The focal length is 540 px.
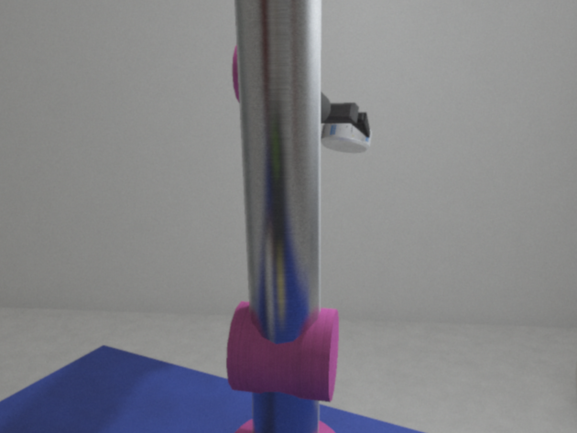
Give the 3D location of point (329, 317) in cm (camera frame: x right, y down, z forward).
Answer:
(3.4, 8.5, 45.2)

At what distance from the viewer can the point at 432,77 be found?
2295 millimetres

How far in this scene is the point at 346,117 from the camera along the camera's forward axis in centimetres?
79.7

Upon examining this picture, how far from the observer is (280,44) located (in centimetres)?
36.6

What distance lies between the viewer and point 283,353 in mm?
438

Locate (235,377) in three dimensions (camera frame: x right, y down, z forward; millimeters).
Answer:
(-45, 136, 450)

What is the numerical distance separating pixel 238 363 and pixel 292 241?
11.8cm

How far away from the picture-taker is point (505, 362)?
2154 millimetres

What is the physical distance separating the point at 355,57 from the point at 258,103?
2024 millimetres

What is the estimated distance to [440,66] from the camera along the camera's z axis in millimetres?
2284

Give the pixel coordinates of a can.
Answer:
(344, 138)

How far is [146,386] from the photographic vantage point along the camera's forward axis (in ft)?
2.14

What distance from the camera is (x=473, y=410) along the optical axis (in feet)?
5.95
